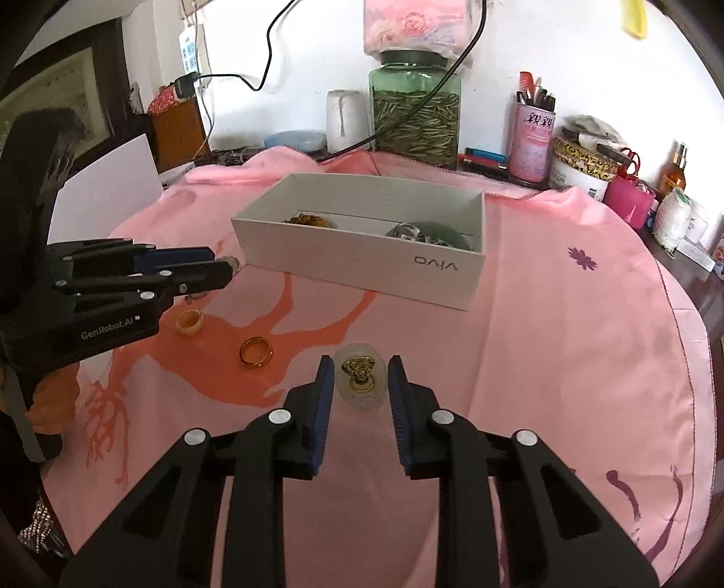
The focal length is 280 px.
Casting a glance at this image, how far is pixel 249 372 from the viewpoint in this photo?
6.06 inches

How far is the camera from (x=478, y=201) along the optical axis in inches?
8.12

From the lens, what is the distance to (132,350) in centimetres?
16.3

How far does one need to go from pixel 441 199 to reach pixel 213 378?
0.722 feet

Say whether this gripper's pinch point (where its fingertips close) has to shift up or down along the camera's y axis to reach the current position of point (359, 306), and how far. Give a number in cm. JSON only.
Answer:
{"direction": "up", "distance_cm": 2.9}

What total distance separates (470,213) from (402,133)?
0.16 metres

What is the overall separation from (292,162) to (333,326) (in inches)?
10.13

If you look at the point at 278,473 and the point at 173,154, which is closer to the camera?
the point at 278,473

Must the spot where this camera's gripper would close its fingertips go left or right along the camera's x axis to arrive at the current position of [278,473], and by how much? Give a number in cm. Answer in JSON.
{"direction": "left", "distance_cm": 2.2}

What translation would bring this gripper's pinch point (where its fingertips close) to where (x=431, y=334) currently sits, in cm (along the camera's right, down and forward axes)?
(4.3, -1.3, 3.6)

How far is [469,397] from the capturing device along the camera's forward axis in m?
0.13

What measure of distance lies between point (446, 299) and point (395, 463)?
10.5cm

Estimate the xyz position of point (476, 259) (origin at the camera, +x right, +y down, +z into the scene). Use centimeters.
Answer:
(6.5, -2.0, 14.5)

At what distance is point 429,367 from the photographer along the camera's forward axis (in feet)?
0.49

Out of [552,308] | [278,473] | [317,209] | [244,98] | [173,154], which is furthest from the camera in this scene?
[173,154]

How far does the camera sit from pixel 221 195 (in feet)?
1.15

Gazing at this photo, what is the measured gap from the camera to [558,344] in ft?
0.48

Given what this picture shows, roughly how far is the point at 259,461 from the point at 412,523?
83mm

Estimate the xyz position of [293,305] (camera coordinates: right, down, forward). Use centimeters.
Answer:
(-4.6, 0.7, 19.1)

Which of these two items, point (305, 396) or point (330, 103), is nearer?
point (305, 396)

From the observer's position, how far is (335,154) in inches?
12.56

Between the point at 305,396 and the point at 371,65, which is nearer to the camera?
the point at 305,396

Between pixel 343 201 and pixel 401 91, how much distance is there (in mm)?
171

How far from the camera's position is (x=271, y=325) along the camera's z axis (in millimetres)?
179

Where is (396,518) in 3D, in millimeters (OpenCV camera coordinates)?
(16, 99, 94)

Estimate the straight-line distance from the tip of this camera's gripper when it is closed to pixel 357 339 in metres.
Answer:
0.04

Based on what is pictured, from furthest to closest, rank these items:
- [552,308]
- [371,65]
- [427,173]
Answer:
[371,65]
[427,173]
[552,308]
